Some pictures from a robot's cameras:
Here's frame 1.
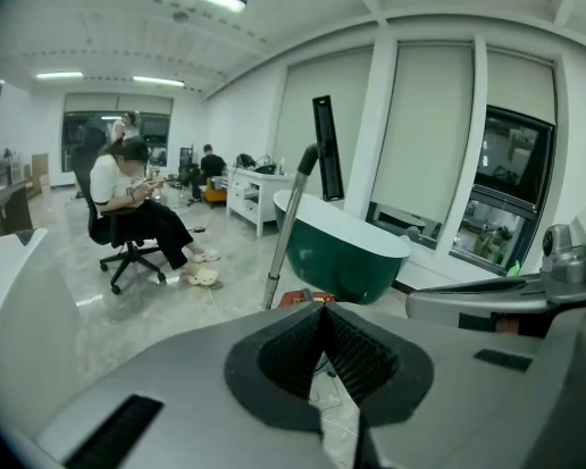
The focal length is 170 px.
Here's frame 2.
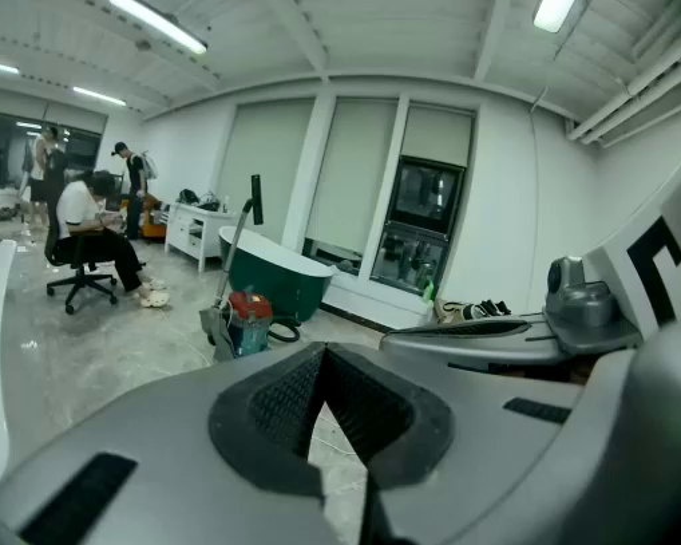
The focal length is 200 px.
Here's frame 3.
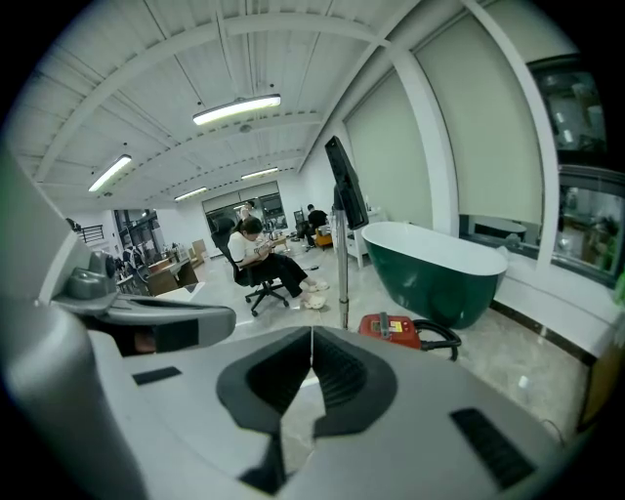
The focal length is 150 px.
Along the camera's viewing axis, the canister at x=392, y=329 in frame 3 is 54 centimeters out.
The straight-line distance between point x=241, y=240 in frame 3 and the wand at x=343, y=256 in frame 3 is 115 centimeters.
